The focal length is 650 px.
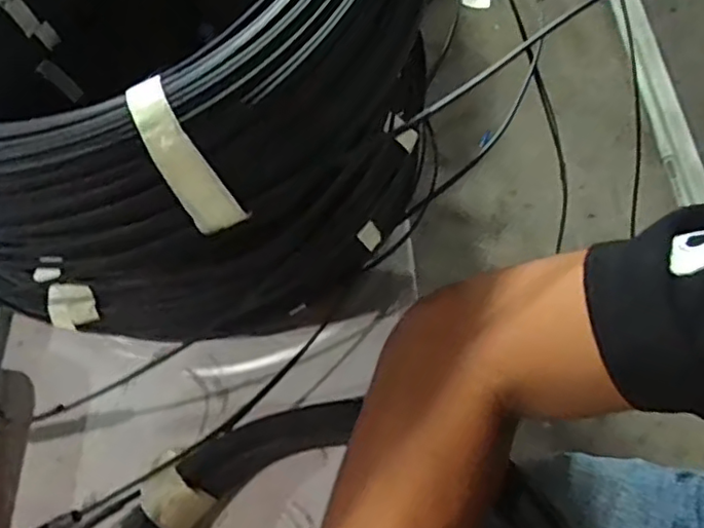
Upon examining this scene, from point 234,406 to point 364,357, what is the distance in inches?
3.50

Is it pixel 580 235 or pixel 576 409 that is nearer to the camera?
pixel 576 409

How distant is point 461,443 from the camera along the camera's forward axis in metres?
0.29

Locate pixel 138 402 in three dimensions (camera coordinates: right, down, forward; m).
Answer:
(-0.140, 0.091, 0.438)

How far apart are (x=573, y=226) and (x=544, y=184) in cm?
10.3

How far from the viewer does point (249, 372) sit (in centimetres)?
43.5

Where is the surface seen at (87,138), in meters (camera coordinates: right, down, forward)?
(-0.094, -0.045, 0.232)

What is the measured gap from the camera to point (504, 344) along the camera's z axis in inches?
11.54

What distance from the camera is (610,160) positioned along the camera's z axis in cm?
137.0

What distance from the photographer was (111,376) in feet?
1.48

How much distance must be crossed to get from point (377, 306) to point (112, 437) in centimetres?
19.1

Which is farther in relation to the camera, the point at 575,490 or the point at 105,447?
the point at 575,490

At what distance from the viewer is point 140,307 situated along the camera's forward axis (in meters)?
0.33

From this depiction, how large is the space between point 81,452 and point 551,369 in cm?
30.5

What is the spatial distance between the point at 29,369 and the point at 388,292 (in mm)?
252

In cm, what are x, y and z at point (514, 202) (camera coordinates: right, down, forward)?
(34.0, -12.8, 133.3)

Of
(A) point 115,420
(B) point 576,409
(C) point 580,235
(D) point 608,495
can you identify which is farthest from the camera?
(C) point 580,235

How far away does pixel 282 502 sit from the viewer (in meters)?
0.39

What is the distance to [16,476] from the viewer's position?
1.384 feet

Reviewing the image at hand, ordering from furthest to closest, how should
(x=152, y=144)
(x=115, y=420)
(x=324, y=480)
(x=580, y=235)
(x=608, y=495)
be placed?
(x=580, y=235), (x=608, y=495), (x=115, y=420), (x=324, y=480), (x=152, y=144)

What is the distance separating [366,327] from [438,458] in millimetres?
152

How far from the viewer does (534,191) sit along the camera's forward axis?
1307 millimetres

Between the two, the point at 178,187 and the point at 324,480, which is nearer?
the point at 178,187
